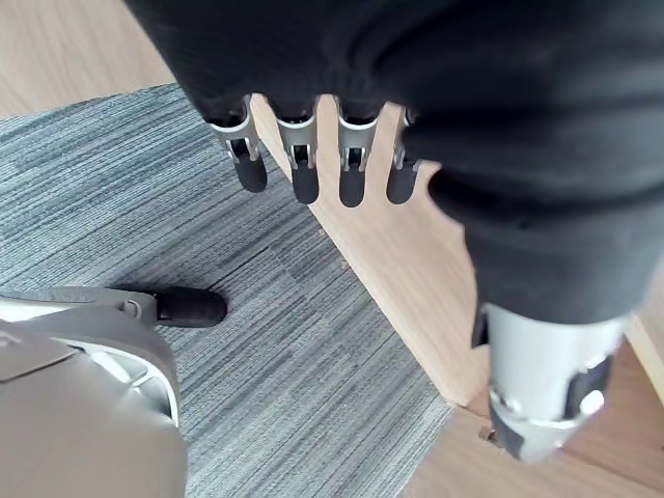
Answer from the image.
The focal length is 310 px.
The camera is separated from the spot at [95, 159] by 20.4 in.
Between the spot at [146, 470] and the spot at [455, 311], the one that lies farther from the camera is the spot at [455, 311].
The depth of the spot at [427, 431] is 27.4 in.
Measured point to point, the spot at [395, 466] and the spot at [95, 159] are 32.1 in apart.
The estimated depth of the spot at [32, 32] from the camera is 13.3 in.
distance from the spot at [155, 176] to the spot at [32, 32] is roughly 9.4 in
